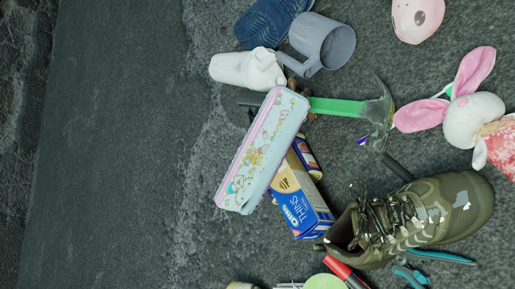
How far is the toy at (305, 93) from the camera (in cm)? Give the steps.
Edge pixels: (289, 78), (314, 119)
Physical span across the view ≈ 9.5 cm
Span in pixels = √((314 - 289)² + (119 - 78)²) = 48 px
Focal length ≈ 370 px
Depth = focal length × physical span / span in pixels = 370 × 9.5 / 48 = 73.2 cm
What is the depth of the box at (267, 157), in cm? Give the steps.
Edge pixels: (293, 91), (232, 211)
Physical span across the view ≈ 21.5 cm
Span in pixels = √((293 - 232)² + (211 - 91)²) = 135 px
Depth = focal length × physical span / span in pixels = 370 × 21.5 / 135 = 58.9 cm
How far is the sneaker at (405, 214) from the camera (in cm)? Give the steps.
Edge pixels: (326, 231), (493, 211)
Physical span across the view ≈ 22.3 cm
Span in pixels = √((493 - 326)² + (231 - 211)²) = 168 px
Depth = focal length × physical span / span in pixels = 370 × 22.3 / 168 = 49.1 cm
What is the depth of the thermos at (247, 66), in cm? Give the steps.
Edge pixels: (210, 76), (282, 64)
Physical span across the view ≈ 16.6 cm
Span in pixels = √((282 - 210)² + (76 - 64)²) = 73 px
Depth = focal length × physical span / span in pixels = 370 × 16.6 / 73 = 84.1 cm
